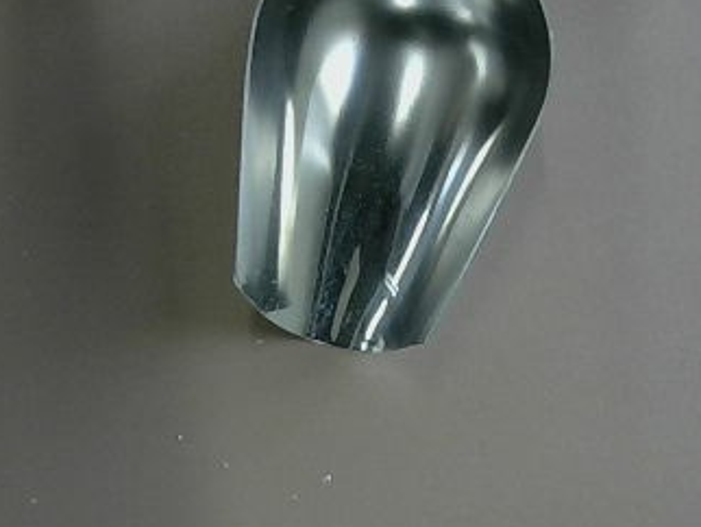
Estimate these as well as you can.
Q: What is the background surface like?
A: A plain, dull grey-brown surface with a few specks
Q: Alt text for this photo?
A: A shiny, tapered scoop extends from the top of the frame over a plain surface dotted with tiny pale specks.
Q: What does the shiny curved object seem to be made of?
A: It seems to be made of polished metal.
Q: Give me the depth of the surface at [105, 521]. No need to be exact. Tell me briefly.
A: The camera is separated from the surface at [105, 521] by 36cm.
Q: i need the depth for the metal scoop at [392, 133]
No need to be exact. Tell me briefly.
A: From the lens, the metal scoop at [392, 133] is about 34cm away.
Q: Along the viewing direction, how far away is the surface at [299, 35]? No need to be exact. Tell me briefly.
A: Looking through the camera, the surface at [299, 35] is about 33cm away.
